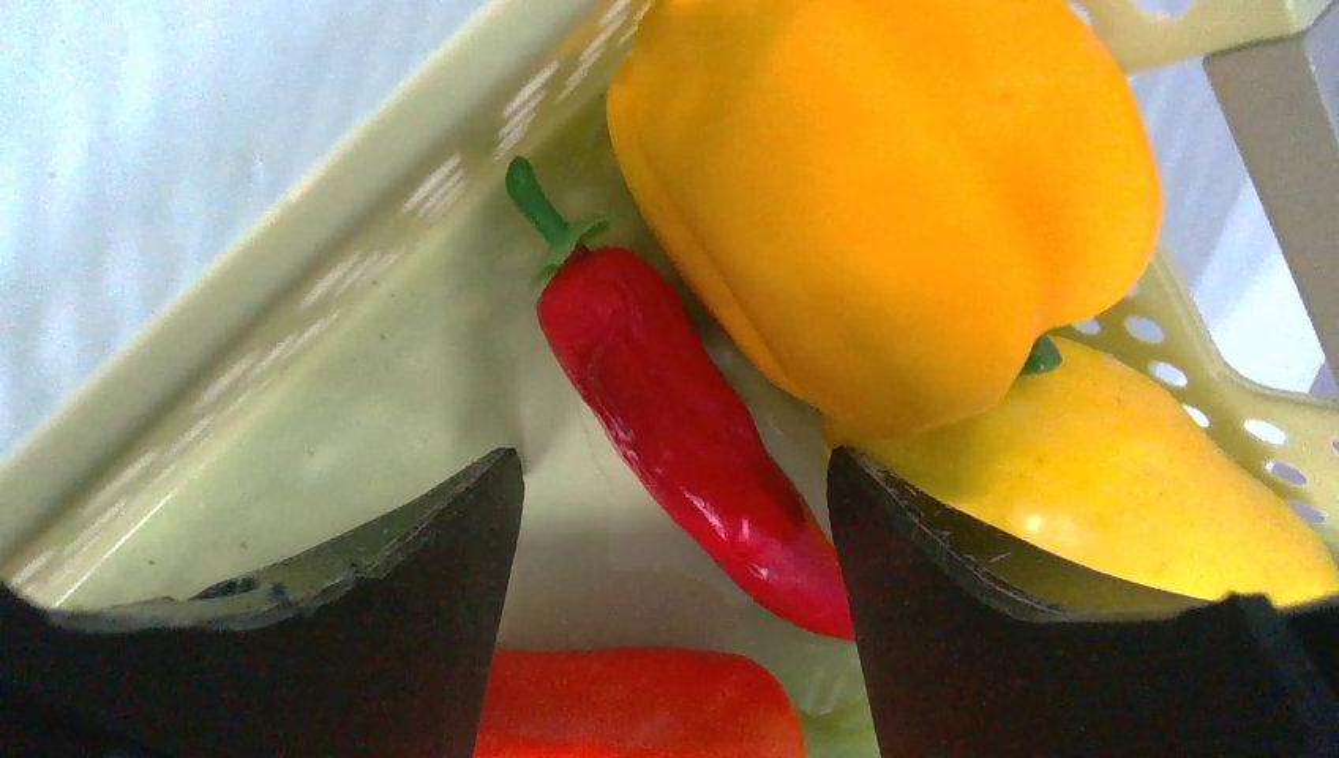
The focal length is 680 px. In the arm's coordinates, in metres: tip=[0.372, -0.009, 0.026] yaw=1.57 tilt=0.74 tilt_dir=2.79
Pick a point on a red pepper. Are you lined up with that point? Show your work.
Red pepper: pixel (657, 394)
Going straight down, the gripper lands at: (672, 459)
Error right in the image ≈ -0.009 m
Error up in the image ≈ 0.020 m
Image right, in the arm's axes = (cos(yaw), sin(yaw)) = (cos(1.57), sin(1.57)) = (0.001, 1.000)
Image up, in the arm's axes = (-sin(yaw), cos(yaw)) = (-1.000, 0.001)
Move = error right * image right + error up * image up = -0.009 * (0.001, 1.000) + 0.020 * (-1.000, 0.001) = (-0.020, -0.009) m
Goal = tip + move = (0.372, -0.009) + (-0.020, -0.009) = (0.352, -0.018) m
Distance to move = sqrt((-0.020)^2 + (-0.009)^2) = 0.022 m
Lined up (within 0.02 m)? 0.022 >= 0.02, so no
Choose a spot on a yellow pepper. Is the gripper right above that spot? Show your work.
Yellow pepper: pixel (885, 157)
Going straight down, the gripper lands at: (672, 459)
Error right in the image ≈ 0.013 m
Error up in the image ≈ 0.058 m
Image right, in the arm's axes = (cos(yaw), sin(yaw)) = (cos(1.57), sin(1.57)) = (0.001, 1.000)
Image up, in the arm's axes = (-sin(yaw), cos(yaw)) = (-1.000, 0.001)
Move = error right * image right + error up * image up = 0.013 * (0.001, 1.000) + 0.058 * (-1.000, 0.001) = (-0.058, 0.013) m
Goal = tip + move = (0.372, -0.009) + (-0.058, 0.013) = (0.314, 0.004) m
Distance to move = sqrt((-0.058)^2 + 0.013^2) = 0.059 m
Lined up (within 0.02 m)? 0.059 >= 0.02, so no
